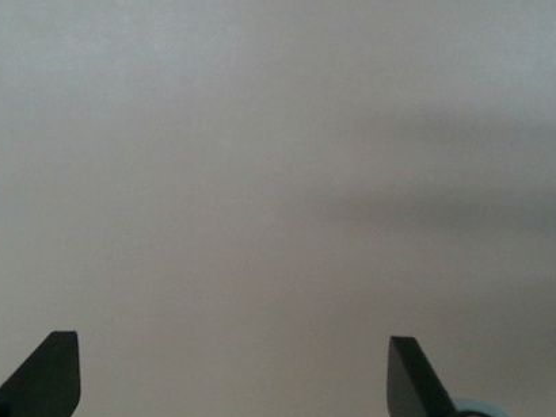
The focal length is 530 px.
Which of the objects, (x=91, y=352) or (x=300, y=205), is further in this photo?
(x=91, y=352)

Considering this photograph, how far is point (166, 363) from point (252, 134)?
303 mm

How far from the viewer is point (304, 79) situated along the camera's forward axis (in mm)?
580

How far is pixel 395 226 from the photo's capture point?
0.618m

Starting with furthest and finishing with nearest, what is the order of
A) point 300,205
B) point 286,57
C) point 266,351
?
point 266,351 > point 300,205 > point 286,57

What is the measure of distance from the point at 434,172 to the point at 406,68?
0.123m

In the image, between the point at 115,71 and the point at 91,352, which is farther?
the point at 91,352

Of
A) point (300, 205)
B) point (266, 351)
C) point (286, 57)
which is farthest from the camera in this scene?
point (266, 351)

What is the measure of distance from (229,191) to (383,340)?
0.258 metres

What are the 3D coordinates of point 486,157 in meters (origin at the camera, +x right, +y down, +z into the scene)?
(0.237, -0.059, 0.599)

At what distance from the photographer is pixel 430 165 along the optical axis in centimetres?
60.1

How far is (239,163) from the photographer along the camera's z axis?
0.602 metres

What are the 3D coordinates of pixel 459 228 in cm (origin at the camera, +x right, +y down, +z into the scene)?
(21.0, 2.2, 61.8)

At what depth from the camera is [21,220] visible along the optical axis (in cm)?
61.9

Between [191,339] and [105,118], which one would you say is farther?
[191,339]

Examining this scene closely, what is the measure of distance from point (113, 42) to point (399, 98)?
327mm

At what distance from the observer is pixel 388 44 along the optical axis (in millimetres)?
571

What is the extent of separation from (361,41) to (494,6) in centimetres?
14.9

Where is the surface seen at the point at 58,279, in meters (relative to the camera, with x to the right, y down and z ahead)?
(-0.264, 0.085, 0.635)

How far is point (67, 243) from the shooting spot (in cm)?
62.5

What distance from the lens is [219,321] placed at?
2.118ft

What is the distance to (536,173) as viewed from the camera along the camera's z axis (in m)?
0.603

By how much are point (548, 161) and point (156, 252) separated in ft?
1.527
